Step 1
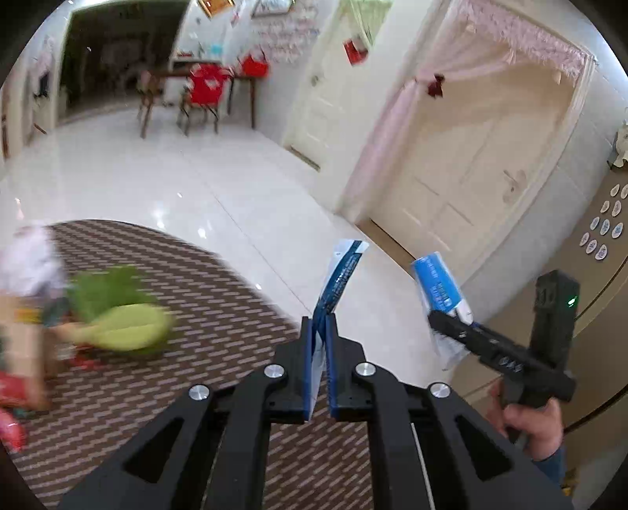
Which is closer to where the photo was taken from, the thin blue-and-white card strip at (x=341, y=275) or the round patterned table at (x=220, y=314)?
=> The thin blue-and-white card strip
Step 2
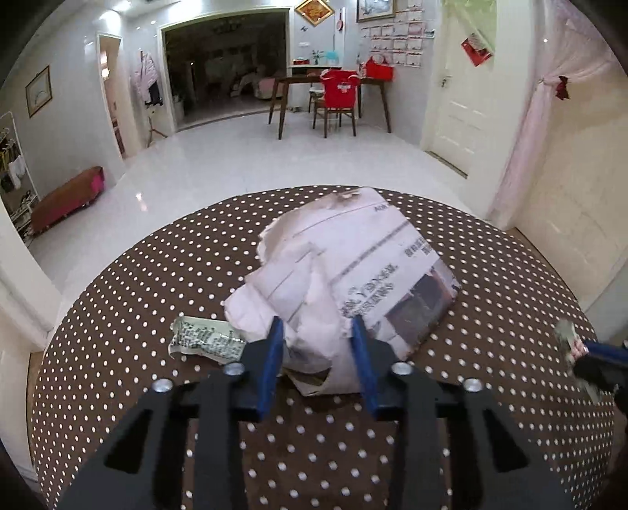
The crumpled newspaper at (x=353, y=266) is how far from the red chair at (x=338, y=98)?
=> 2.69 meters
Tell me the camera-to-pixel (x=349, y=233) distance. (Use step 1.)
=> 1.74 meters
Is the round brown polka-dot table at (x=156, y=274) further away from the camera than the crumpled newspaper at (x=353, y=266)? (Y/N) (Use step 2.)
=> Y
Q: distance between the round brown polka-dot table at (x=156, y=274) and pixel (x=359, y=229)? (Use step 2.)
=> 0.16 meters
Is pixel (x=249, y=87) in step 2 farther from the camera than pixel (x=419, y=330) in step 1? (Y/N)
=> Y
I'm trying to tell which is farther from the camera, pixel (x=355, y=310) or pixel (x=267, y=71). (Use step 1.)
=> Pixel (x=267, y=71)
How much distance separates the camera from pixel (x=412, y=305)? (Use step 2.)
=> 0.13 meters
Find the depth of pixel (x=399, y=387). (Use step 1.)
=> 0.07 meters
